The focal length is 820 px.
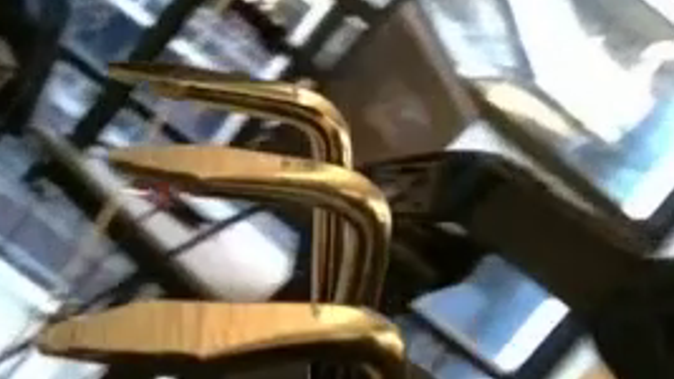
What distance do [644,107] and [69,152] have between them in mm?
2857

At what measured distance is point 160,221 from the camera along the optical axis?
123.2cm

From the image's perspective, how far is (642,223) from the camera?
11.720ft

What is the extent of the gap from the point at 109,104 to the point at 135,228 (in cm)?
25.7

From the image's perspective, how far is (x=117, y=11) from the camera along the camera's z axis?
3286 millimetres

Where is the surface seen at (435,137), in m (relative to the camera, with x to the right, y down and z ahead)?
(0.180, -0.097, 1.601)

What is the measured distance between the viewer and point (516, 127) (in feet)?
11.668

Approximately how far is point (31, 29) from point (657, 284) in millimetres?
3044

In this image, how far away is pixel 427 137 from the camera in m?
1.570

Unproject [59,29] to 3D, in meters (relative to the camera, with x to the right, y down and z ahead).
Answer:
(-1.101, -0.633, 3.139)

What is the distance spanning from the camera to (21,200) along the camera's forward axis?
3.126 metres

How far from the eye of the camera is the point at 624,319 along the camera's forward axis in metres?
0.321

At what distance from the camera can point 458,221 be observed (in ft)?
1.420

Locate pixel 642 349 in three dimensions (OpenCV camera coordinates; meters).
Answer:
(0.109, 0.058, 0.308)

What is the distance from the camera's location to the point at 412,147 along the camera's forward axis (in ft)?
5.118
